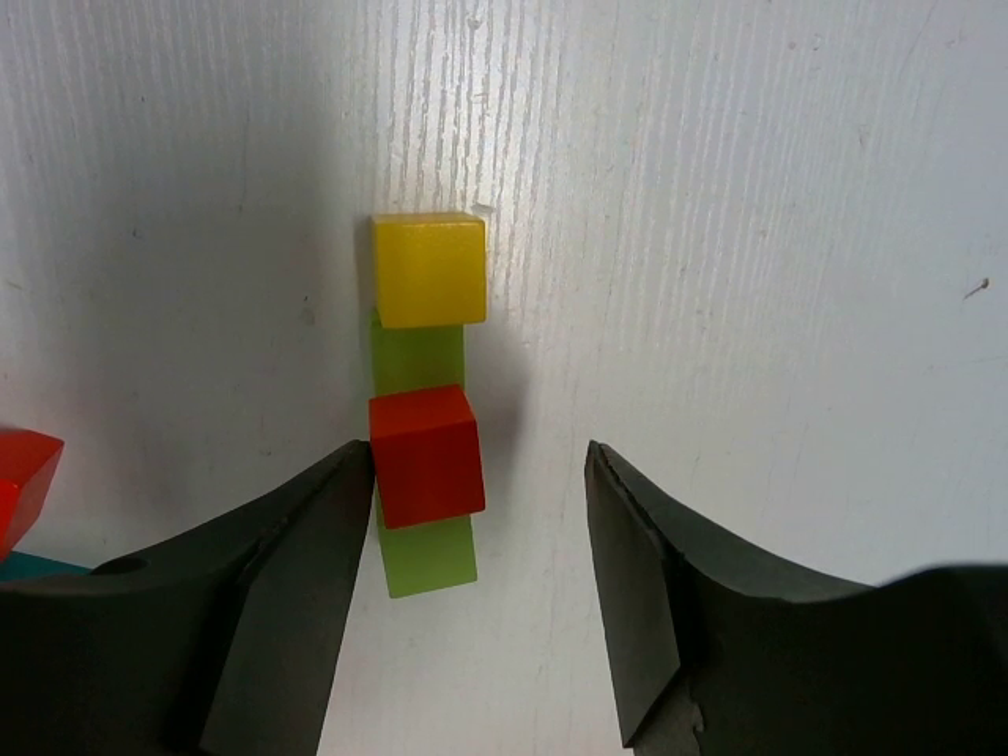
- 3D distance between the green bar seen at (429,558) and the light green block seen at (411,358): 55 mm.
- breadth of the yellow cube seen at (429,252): 25 mm.
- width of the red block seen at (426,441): 24 mm.
